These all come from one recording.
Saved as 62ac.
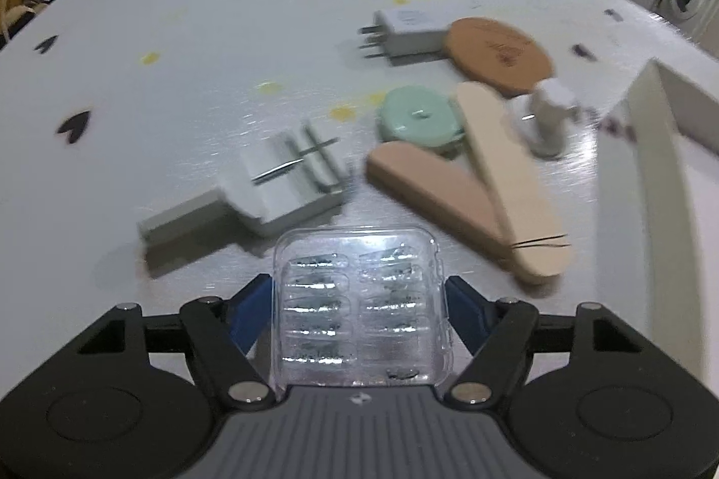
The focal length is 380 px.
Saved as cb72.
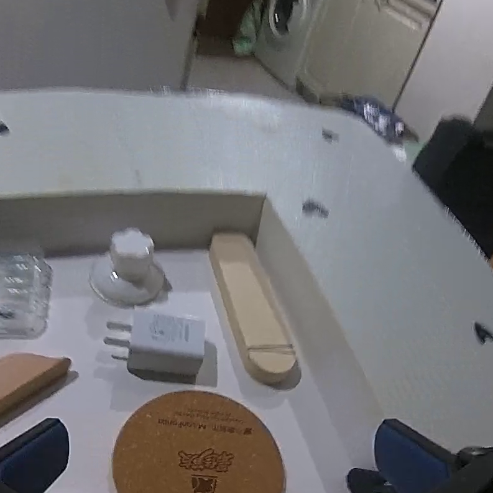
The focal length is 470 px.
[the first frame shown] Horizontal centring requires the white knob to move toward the left.
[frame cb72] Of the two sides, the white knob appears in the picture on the left.
